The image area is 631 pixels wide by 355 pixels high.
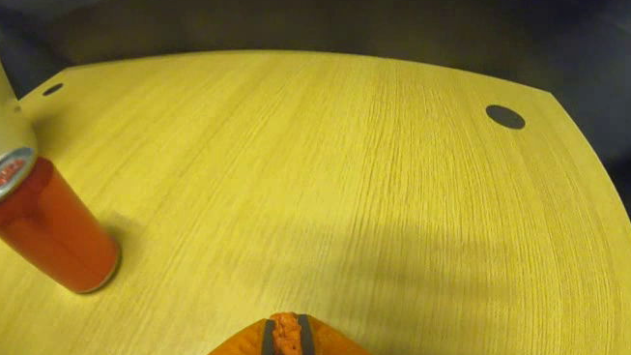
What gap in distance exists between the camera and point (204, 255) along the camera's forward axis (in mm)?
196

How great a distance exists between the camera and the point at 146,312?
16.1cm

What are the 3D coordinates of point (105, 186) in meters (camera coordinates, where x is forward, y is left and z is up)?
(0.247, 0.200, -0.007)

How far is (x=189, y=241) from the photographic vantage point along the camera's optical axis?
0.672ft

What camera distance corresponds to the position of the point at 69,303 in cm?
15.6

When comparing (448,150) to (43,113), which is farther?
(43,113)

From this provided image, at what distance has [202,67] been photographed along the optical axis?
43.2 cm

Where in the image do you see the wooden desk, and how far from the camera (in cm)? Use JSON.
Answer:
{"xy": [342, 178], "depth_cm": 25.2}

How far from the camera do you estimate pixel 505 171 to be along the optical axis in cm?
25.8

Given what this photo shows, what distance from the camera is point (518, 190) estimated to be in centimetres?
24.1

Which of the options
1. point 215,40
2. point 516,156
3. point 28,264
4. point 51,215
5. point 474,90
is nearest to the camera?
point 51,215

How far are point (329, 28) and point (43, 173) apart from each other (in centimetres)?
42.1

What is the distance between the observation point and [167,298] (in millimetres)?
171

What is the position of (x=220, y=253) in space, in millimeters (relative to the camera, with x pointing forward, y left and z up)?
(198, 64, -59)

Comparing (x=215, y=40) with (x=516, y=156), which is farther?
(x=215, y=40)

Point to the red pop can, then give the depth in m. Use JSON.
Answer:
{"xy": [48, 226], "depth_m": 0.124}

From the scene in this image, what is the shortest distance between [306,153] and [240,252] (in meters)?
0.12

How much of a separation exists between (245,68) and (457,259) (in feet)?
1.27

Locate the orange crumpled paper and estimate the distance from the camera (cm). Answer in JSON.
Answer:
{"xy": [286, 340], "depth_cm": 11.0}

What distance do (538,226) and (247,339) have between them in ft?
0.80
